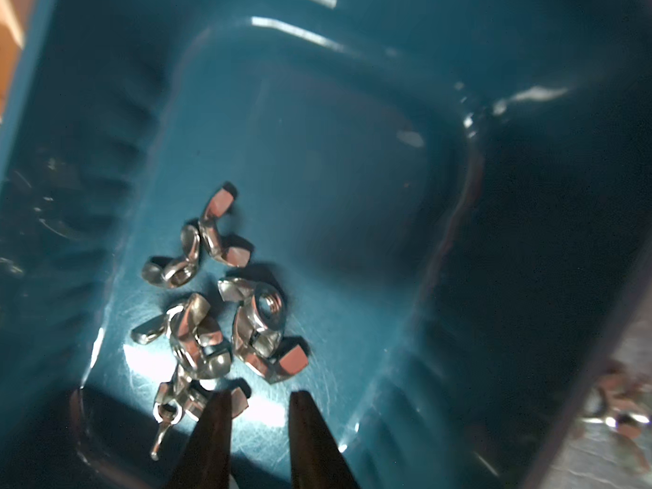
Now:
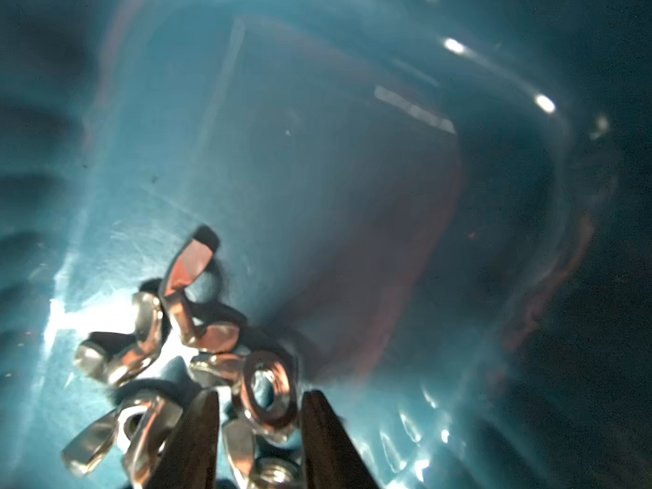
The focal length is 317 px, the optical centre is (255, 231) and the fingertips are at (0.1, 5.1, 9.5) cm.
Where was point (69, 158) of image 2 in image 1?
[149, 137]
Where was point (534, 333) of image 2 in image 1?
[436, 286]
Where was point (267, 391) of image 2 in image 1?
[268, 309]
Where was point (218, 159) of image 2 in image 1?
[238, 140]
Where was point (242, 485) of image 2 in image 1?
[252, 375]
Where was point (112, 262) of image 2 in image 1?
[168, 206]
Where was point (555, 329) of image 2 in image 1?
[447, 280]
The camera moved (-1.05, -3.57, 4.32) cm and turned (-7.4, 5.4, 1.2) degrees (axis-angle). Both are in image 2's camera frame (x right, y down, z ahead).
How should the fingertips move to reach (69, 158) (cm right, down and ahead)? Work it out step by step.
Same point in image 1: (149, 137)
Lens distortion: small, but non-square pixels can throw off triangulation
Estimated depth ~ 8.4 cm
Right of the camera = (x - centre x) * depth / focal length = (69 - 255) * 8.4 / 317 = -4.9 cm
Down from the camera = (y - centre y) * depth / focal length = (158 - 231) * 8.4 / 317 = -1.9 cm
From the fingertips = (right, down, depth) - fingertips = (-4.9, -1.9, 8.4) - (0.1, 5.1, 9.5) = (-5.0, -7.0, -1.1) cm
If I closed now, would that point be between the fingertips? no
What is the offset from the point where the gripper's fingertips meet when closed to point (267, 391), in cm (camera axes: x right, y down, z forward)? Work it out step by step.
Same point in image 1: (268, 309)
Lens distortion: small
With the camera's turn undone = (268, 309) rotated by (7.4, -5.4, -1.2) degrees = (239, 267)
Shift in y = 267 - 391 = -124 px
Pixels from centre = 267 - 231 = 36 px
Depth = (focal length * move down - pixels from centre * move ahead) / shift = (317 * (-3.57) - 36 * 4.32) / (-124) = (-1131.69 - 155.52) / (-124) = -1287.21 / (-124) = 10.4 cm
Right of the camera ~ 0.4 cm
Down from the camera ~ 4.9 cm
From the fingertips = (right, down, depth) - fingertips = (0.4, 4.9, 10.4) - (0.1, 5.1, 9.5) = (0.3, -0.2, 0.9) cm
If I closed now, would that point be between the fingertips? maybe
